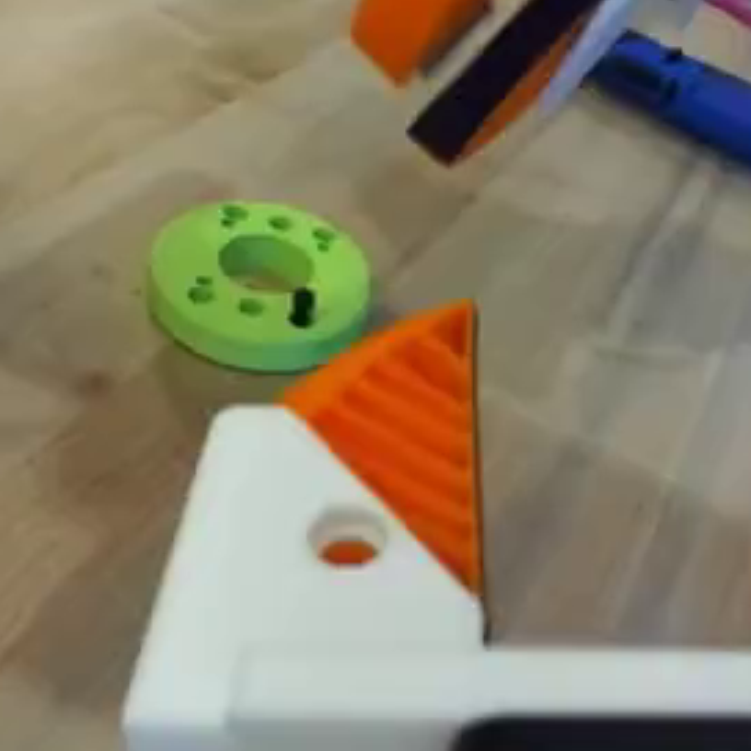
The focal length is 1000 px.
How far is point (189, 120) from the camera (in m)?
0.500
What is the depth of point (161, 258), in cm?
38.7
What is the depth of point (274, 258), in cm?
41.8
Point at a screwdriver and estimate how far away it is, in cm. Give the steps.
Pixel: (699, 98)
Edge pixels: (714, 144), (743, 81)
Size in pixels = √((743 − 714)² + (144 − 81)²) = 69 px
Physical size ≈ 4.2 cm
Depth = focal length × physical size / size in pixels = 1000 × 4.2 / 69 = 60.9 cm
